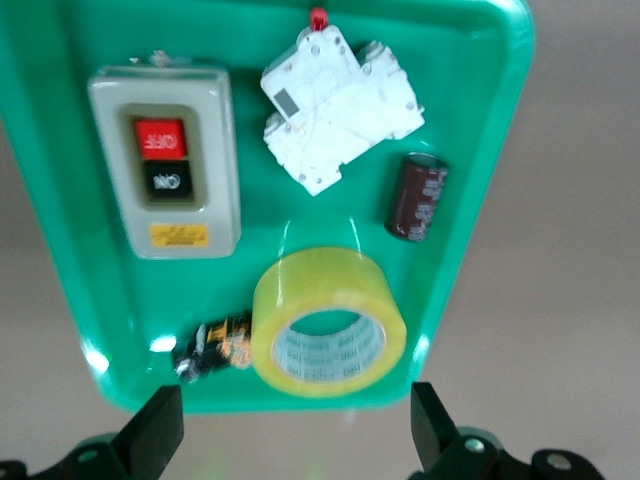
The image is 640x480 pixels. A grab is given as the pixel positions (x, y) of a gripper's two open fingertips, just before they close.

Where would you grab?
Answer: [[98, 146], [265, 157]]

